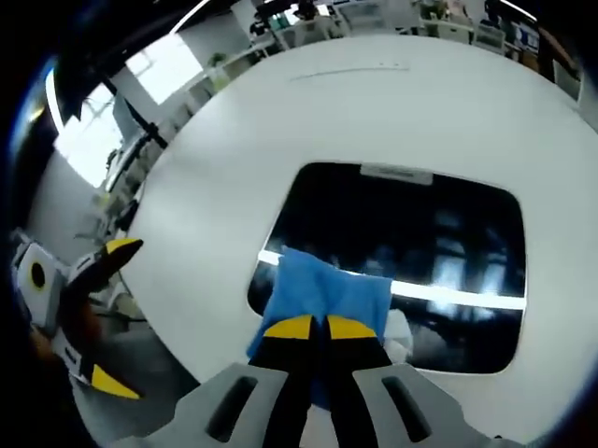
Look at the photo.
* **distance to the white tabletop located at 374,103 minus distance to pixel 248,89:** -24.5 cm.
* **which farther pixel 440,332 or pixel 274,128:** Pixel 274,128.
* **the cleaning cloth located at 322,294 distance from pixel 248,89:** 63.1 cm.
